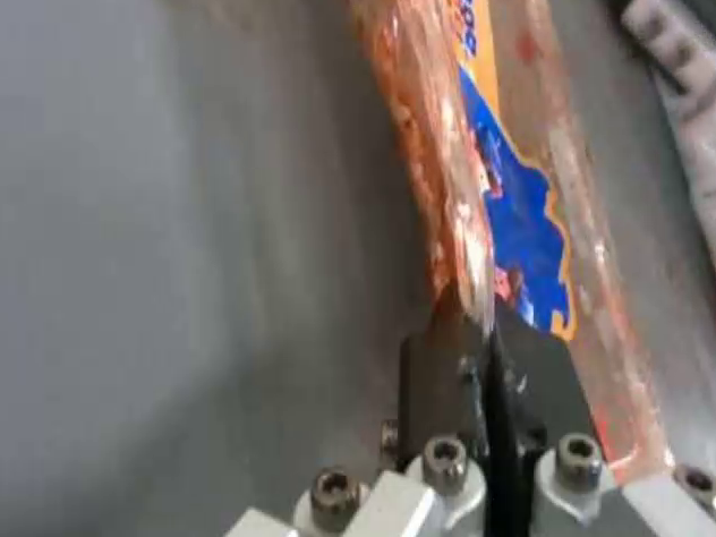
Seen from the camera, pixel (318, 97) lies at a depth of 15.9 centimetres.
Taking depth into account, pixel (318, 97) and pixel (204, 458) are 8.3 centimetres apart.
Seen from the camera, pixel (162, 342) lies at a depth of 11.1 centimetres.
